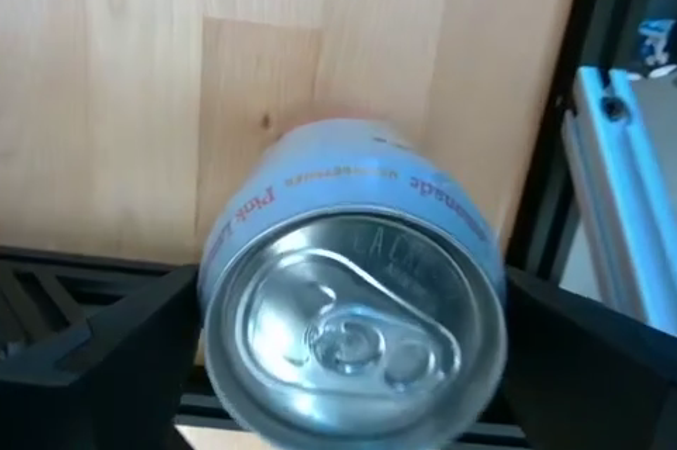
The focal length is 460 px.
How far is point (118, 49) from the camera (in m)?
0.182
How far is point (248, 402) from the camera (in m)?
0.089
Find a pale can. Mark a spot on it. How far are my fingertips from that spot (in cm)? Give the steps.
Where the fingertips would meet: pixel (340, 282), depth ≈ 11.0 cm
Pale can: pixel (353, 303), depth ≈ 8.4 cm
Ahead = object depth - fingertip depth = 8.4 - 11.0 = -2.6 cm
Right of the fingertips ≈ 0.0 cm
Down from the fingertips ≈ -0.1 cm
Total distance = sqrt(ahead^2 + right^2 + down^2) = sqrt((-2.6)^2 + 0.0^2 + (-0.1)^2) = 2.6 cm
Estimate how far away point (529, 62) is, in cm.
18.2
